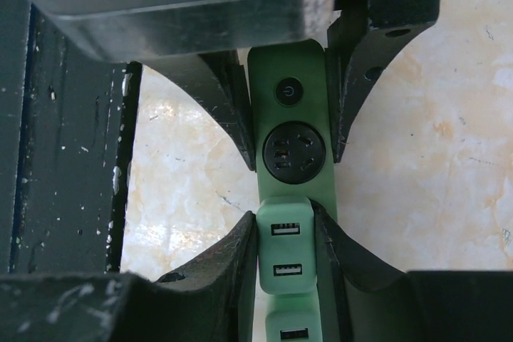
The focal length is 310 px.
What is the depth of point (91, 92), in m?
0.202
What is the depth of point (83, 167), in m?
0.204
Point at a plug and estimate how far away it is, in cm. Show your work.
Position in the image: (293, 147)
Opposite edges: (294, 121), (294, 184)
Apparent size = 184 - 121 = 63 px
True size: about 3.6 cm
Distance from the camera = focal length * true size / apparent size = 310 * 3.6 / 63 = 17.7 cm
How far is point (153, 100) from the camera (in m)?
0.205
